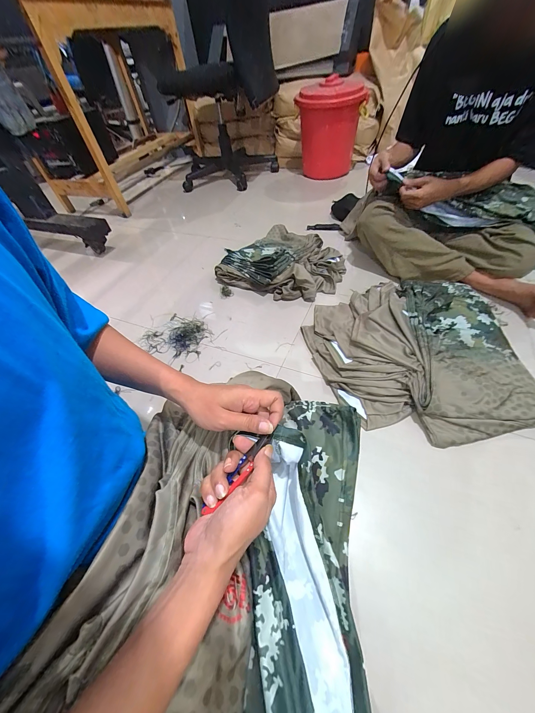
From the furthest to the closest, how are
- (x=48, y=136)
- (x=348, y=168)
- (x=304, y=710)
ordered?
1. (x=348, y=168)
2. (x=48, y=136)
3. (x=304, y=710)

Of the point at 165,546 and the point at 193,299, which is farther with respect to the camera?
the point at 193,299

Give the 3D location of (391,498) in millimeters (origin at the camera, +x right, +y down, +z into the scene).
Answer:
(246, 281, 511)

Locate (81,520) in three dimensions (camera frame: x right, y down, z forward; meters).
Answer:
(-0.169, 0.148, 0.234)

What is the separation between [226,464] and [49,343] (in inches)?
8.62

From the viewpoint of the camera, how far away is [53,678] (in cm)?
21.2

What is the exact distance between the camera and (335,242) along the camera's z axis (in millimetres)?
1095

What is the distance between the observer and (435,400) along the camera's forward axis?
20.97 inches

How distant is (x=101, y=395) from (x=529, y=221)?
1.20 m

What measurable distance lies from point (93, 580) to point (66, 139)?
5.536 ft

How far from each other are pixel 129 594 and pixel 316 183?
177.4 cm

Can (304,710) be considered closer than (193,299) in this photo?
Yes

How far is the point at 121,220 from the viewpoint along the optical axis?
134.3cm

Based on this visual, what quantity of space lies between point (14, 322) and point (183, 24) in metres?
2.06

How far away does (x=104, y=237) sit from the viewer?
1.10 metres

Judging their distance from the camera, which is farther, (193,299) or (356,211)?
(356,211)

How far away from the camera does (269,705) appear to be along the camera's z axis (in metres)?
0.26

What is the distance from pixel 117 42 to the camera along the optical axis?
1.35 meters

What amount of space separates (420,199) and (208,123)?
1513mm

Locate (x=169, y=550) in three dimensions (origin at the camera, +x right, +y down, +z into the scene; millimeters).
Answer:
(-107, 213, 282)

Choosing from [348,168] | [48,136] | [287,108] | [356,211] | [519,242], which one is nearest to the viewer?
[519,242]

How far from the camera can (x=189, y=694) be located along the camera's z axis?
0.757 feet

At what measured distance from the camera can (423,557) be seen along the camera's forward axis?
44.5 cm
